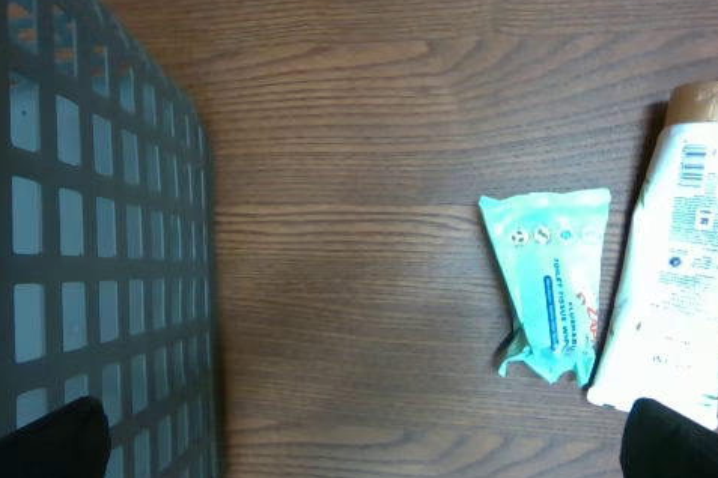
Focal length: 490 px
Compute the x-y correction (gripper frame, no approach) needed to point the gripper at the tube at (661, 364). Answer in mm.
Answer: The sideways and vertical offset from the gripper's axis to the tube at (661, 364) is 192 mm right and 126 mm down.
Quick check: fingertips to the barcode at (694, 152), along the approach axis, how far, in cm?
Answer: 22 cm more.
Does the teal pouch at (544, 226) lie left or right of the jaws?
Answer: The teal pouch at (544, 226)? right.
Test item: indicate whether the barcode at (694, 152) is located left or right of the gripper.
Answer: My answer: right.
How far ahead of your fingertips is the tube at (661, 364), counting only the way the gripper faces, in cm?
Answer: About 17 cm along the axis.
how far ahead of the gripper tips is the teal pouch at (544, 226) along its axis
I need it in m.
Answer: 0.22 m forward.
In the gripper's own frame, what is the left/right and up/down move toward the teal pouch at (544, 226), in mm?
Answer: It's 121 mm right and 51 mm down in the gripper's frame.
